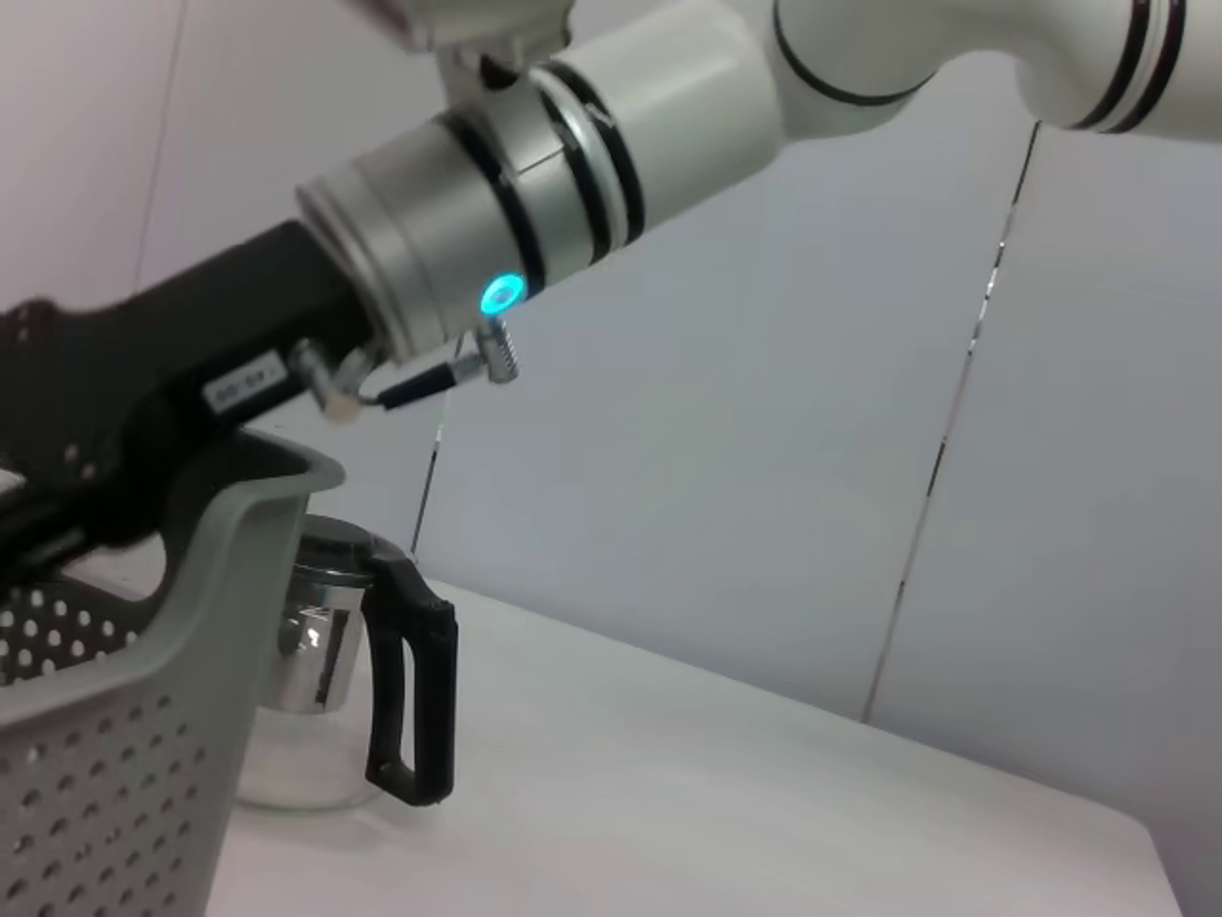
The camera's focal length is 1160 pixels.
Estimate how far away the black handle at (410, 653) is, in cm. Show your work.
True span ≈ 10.8 cm
Opposite edges: (410, 560), (410, 805)
Span in the image = 805 - 560 = 245 px
Depth = focal length · true span / span in the image = 1160 · 10.8 / 245 = 51.1 cm
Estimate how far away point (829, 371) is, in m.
0.874
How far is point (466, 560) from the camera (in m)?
0.952
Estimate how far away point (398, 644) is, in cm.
52.6
